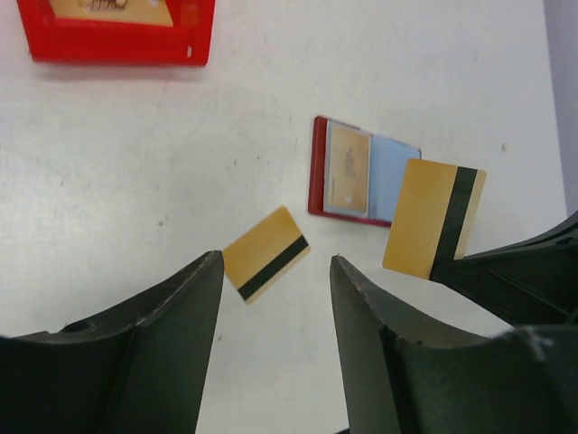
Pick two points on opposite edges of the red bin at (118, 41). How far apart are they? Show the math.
Physical span ≈ 11.8 cm
Edge pixels: (25, 33), (210, 33)
Apparent span = 210 - 25 = 185 px
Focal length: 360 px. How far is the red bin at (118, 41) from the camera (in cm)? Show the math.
Distance = focal length × physical span / apparent span = 360 × 11.8 / 185 = 23.0 cm
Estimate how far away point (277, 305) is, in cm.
33.0
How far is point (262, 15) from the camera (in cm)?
34.8
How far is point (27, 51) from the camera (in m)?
0.25
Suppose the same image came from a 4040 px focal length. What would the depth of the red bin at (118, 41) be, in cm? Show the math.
Distance = focal length × physical span / apparent span = 4040 × 11.8 / 185 = 257.7 cm
